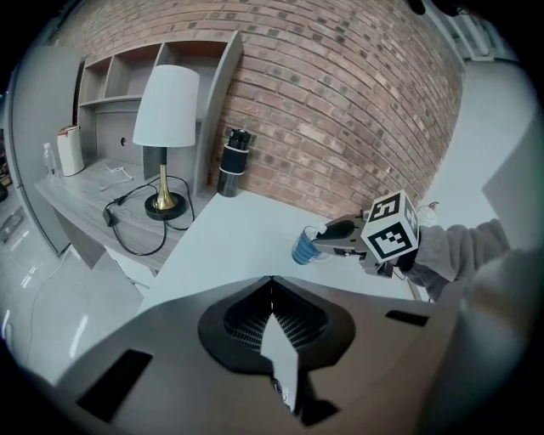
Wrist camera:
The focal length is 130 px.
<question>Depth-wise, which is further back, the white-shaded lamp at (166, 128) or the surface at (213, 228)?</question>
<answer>The surface at (213, 228).</answer>
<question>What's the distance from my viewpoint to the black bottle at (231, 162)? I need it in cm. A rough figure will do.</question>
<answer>About 41 centimetres.</answer>
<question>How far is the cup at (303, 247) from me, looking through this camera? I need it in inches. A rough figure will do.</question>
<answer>About 12 inches.</answer>
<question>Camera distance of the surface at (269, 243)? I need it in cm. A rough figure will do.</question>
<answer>About 38 centimetres.</answer>
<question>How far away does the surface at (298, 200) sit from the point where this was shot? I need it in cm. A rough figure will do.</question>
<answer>About 63 centimetres.</answer>
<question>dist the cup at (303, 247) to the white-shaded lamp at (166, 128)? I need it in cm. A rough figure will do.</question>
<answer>About 41 centimetres.</answer>
